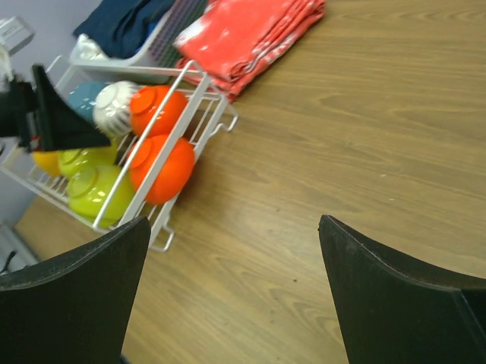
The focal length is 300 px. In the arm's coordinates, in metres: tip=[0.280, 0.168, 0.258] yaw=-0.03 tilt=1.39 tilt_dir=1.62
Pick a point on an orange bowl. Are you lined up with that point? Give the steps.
Orange bowl: at (176, 171)
Spot straight below the gripper: (326, 292)
Offset right in the picture ≈ -0.164 m
Offset up in the picture ≈ 0.157 m
Picture right, in the arm's axes = (cos(yaw), sin(yaw)) = (cos(-0.03), sin(-0.03)) = (1.000, -0.030)
Picture up, in the arm's axes = (-sin(yaw), cos(yaw)) = (0.030, 1.000)
Move = offset right · picture right + offset up · picture up = -0.164 · (1.000, -0.030) + 0.157 · (0.030, 1.000) = (-0.159, 0.162) m
Goal = tip + move = (0.280, 0.168) + (-0.159, 0.162) = (0.121, 0.330) m
Length of the move = √((-0.159)² + 0.162²) = 0.227 m
Lined up (within 0.02 m)? 0.227 ≥ 0.02, so no
